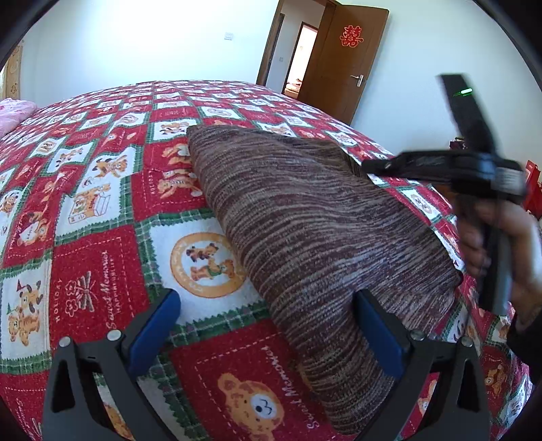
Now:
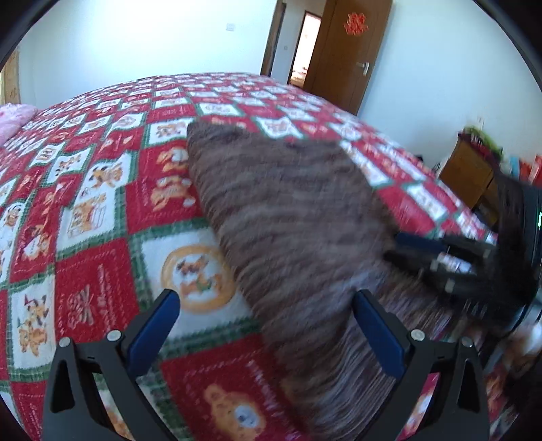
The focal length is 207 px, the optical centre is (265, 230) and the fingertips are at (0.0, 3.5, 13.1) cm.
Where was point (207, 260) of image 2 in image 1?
[217, 246]
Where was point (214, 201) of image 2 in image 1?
[217, 193]
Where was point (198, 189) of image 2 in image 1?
[202, 183]
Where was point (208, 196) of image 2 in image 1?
[211, 189]
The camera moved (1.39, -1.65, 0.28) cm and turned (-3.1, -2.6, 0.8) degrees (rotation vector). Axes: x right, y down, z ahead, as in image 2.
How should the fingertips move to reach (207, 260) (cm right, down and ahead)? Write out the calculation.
Same point in image 1: (217, 246)
Lens distortion: small
Corrected for the turn = (217, 246) rotated by (3.1, 2.6, -0.8) degrees = (227, 235)
Parallax in y = 235 - 260 = -25 px
Pixels from centre = 235 - 230 = 5 px
Depth = (focal length * move down - pixels from centre * move ahead) / parallax = (207 * (-1.65) - 5 * 0.28) / (-25) = (-341.55 - 1.4) / (-25) = -342.95 / (-25) = 13.7 cm
Right of the camera = (x - centre x) * depth / focal length = (207 - 265) * 13.7 / 207 = -3.8 cm
Down from the camera = (y - centre y) * depth / focal length = (260 - 230) * 13.7 / 207 = 2.0 cm
From the fingertips = (right, down, depth) - fingertips = (-3.8, 2.0, 13.7) - (0.0, 3.5, 13.1) = (-3.8, -1.5, 0.6) cm
Between the fingers? maybe
